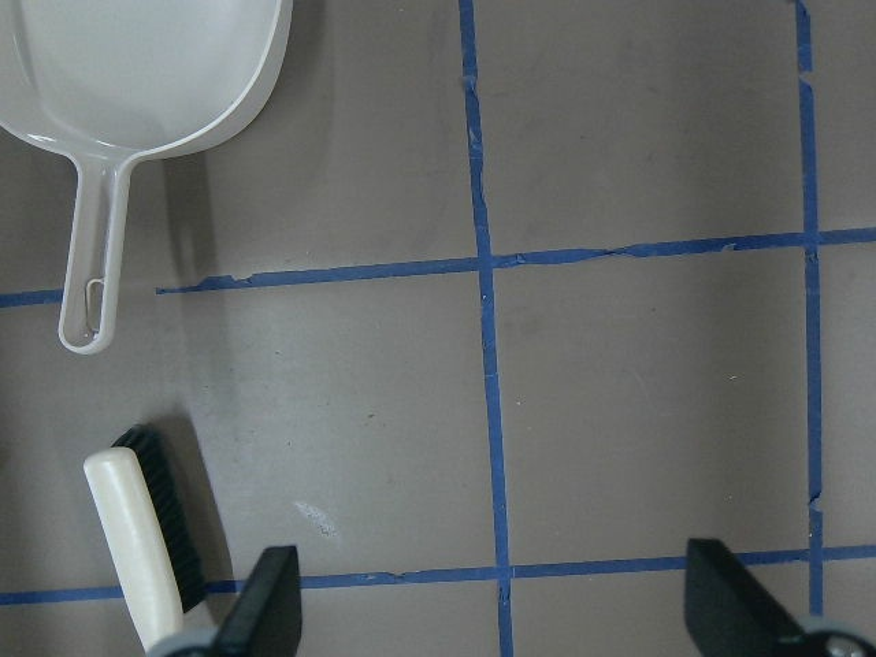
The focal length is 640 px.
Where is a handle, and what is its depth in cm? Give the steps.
Position in the image: (86, 327)
Endpoints: (85, 354), (105, 159)
Size in pixels = sqrt((105 - 85)^2 + (354 - 159)^2) = 196 px
True size: about 13.2 cm
Distance = focal length * true size / size in pixels = 640 * 13.2 / 196 = 43.1 cm
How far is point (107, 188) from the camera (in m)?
0.419
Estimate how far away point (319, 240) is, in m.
0.476
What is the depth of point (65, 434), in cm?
49.9
